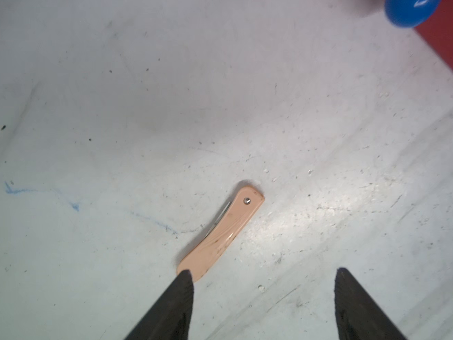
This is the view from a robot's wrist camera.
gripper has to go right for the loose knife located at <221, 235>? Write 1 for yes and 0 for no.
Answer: 0
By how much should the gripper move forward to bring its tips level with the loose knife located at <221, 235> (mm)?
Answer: Estimated 82 mm.
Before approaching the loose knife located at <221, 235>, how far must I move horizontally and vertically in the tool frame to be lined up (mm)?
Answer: The gripper should go 27 mm to the left and 64 mm down.
